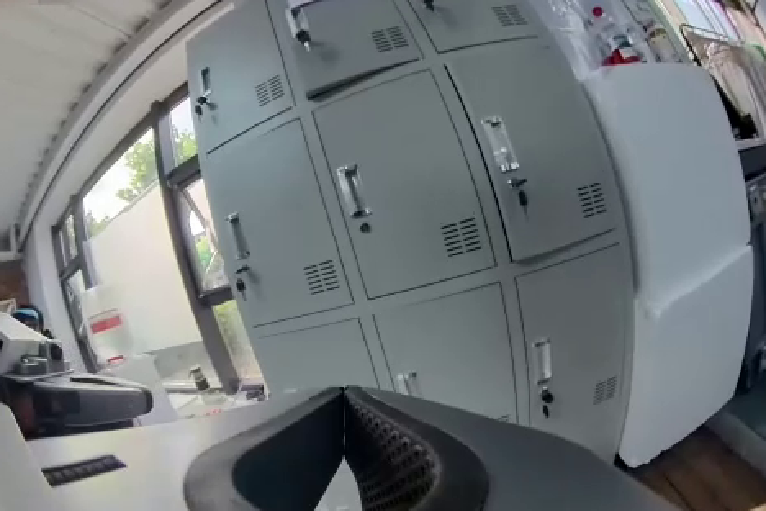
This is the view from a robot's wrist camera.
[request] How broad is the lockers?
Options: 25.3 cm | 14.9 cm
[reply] 25.3 cm
